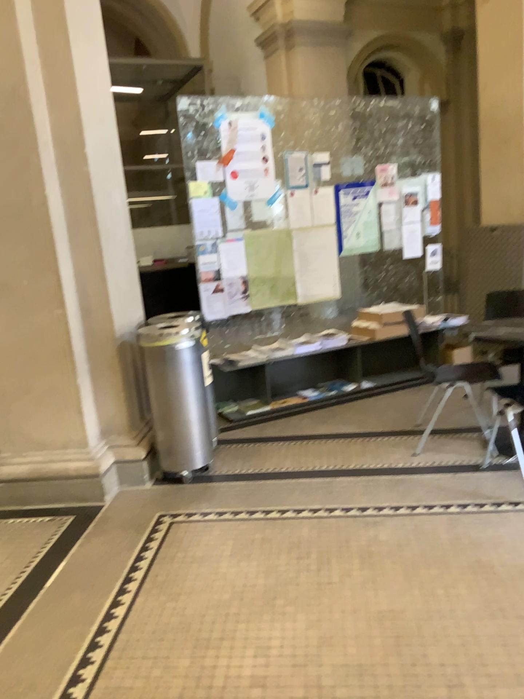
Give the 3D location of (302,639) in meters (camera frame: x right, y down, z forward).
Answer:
(0.14, 1.01, 2.01)

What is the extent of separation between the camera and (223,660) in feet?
6.37

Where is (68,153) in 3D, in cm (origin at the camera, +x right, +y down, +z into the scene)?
(-106, -105, 314)

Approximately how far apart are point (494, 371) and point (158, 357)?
1907mm

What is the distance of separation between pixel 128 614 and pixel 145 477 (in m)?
1.22

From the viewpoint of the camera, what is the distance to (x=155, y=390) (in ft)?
10.8

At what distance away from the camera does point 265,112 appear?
4504mm

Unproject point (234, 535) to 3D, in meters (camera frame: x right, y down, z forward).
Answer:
(-0.13, 0.89, 2.73)

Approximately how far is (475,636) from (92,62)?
11.1ft

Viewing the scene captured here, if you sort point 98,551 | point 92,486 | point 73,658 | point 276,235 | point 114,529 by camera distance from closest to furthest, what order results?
1. point 73,658
2. point 98,551
3. point 114,529
4. point 92,486
5. point 276,235

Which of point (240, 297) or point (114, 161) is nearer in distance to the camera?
point (114, 161)

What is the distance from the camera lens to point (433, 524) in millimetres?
2668

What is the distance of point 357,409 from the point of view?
4363mm

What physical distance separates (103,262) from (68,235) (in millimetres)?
247

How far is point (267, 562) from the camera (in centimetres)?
248

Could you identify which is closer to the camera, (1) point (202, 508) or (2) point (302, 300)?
(1) point (202, 508)

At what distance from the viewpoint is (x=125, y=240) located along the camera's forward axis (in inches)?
140

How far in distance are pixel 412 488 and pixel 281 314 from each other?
226 centimetres

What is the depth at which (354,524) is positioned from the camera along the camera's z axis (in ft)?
8.96

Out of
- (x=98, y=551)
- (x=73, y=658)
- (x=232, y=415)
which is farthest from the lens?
(x=232, y=415)

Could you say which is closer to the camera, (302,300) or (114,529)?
(114,529)

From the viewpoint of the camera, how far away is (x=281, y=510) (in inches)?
116

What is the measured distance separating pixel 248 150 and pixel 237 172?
0.19 m
